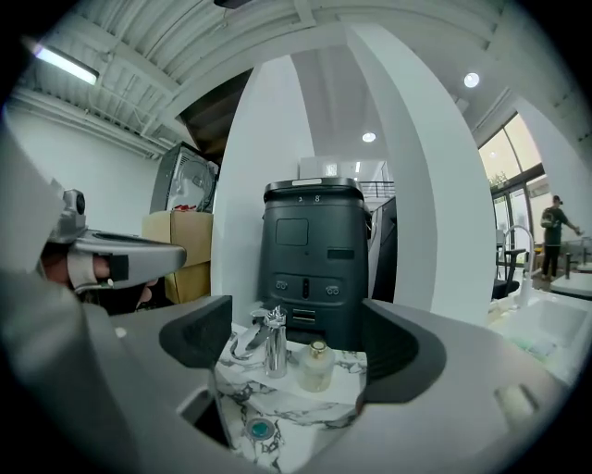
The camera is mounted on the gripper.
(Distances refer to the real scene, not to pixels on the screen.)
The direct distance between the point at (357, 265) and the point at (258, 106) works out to 126.5 cm.
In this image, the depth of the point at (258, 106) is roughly 83.3 cm.
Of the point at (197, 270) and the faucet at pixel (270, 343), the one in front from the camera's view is the faucet at pixel (270, 343).
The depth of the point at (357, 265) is 57.5 cm.
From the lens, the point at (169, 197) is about 102.0 cm away.
